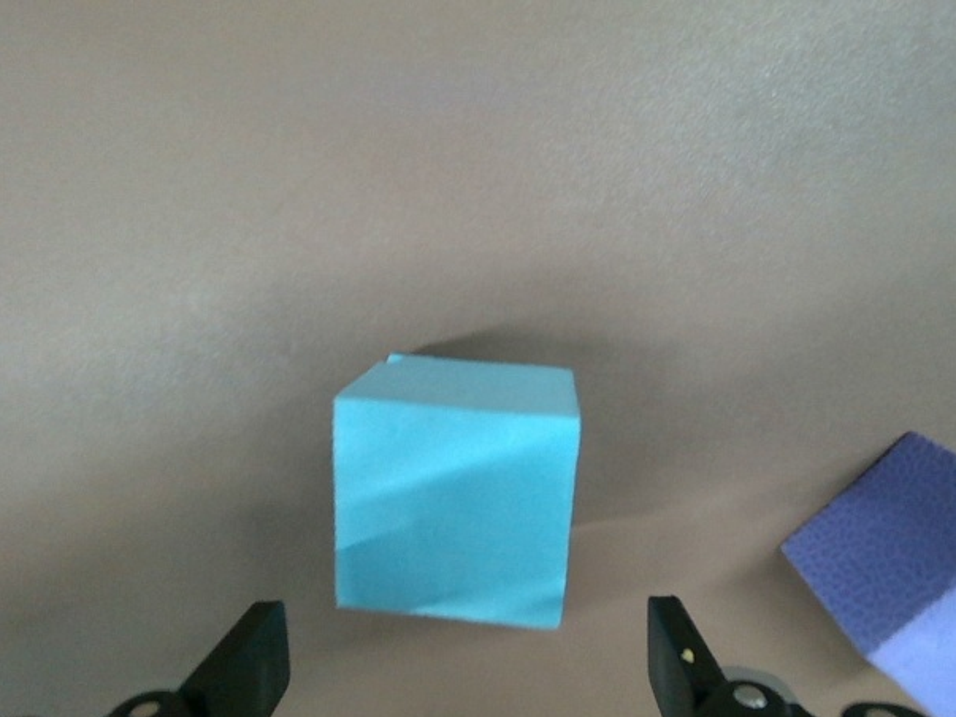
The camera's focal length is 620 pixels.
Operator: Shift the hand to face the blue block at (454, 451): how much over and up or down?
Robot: Shift 0.3 cm left and 4.3 cm up.
